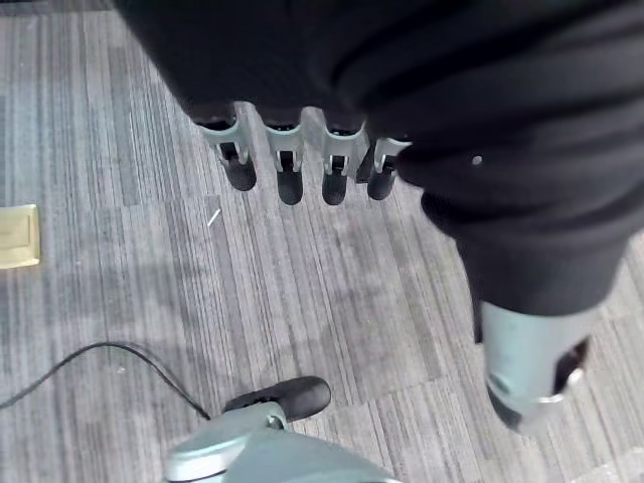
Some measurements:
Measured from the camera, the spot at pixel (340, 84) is 2.4 in away.
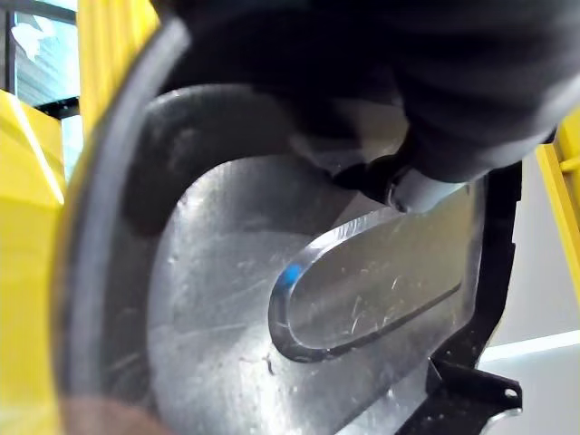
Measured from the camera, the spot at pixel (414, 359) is 6.0 in away.
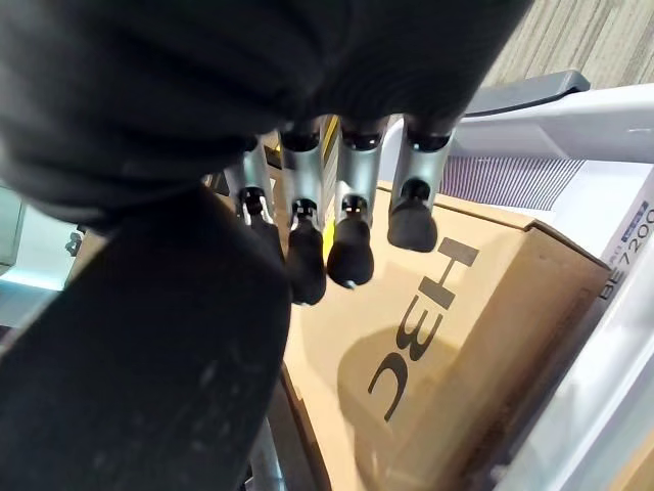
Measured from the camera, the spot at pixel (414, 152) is 4.3 in away.
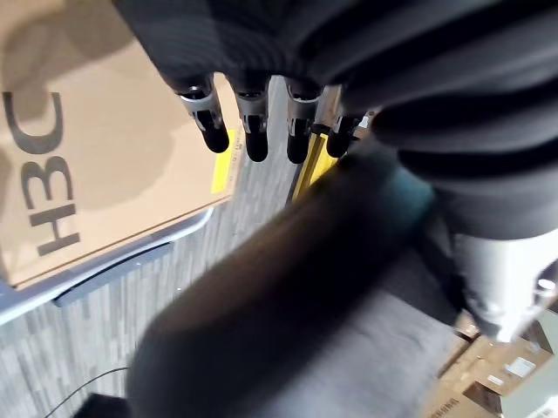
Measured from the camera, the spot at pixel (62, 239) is 10.6 in away.
